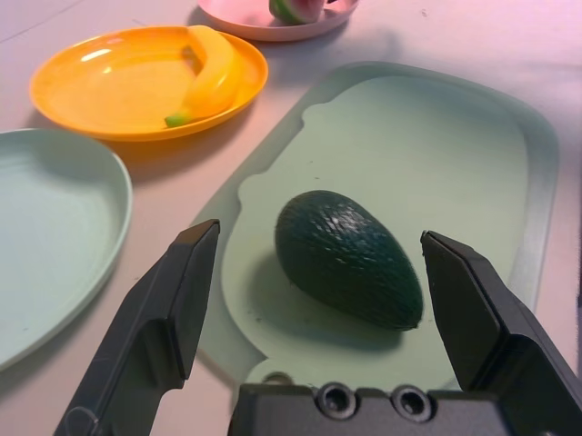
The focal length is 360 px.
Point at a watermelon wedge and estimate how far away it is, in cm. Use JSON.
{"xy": [297, 14], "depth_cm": 38.6}
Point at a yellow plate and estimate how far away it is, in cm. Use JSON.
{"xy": [112, 86], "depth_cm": 34.7}
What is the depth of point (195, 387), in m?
0.187
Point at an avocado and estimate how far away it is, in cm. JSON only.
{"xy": [338, 254], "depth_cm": 16.6}
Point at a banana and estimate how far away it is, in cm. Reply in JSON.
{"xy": [211, 94], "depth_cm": 29.5}
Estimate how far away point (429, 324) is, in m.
0.196
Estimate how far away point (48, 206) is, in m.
0.266
